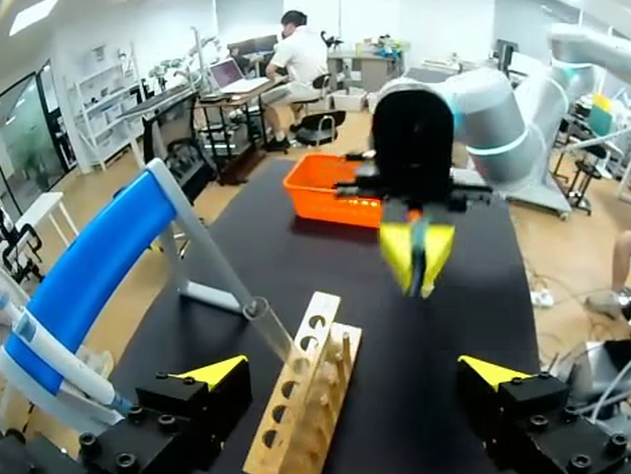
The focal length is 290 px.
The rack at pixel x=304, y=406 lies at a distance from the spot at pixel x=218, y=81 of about 2290 mm.
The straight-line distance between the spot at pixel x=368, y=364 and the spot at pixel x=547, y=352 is 1267 mm.
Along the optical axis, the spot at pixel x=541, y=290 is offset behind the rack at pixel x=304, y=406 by 978 mm.
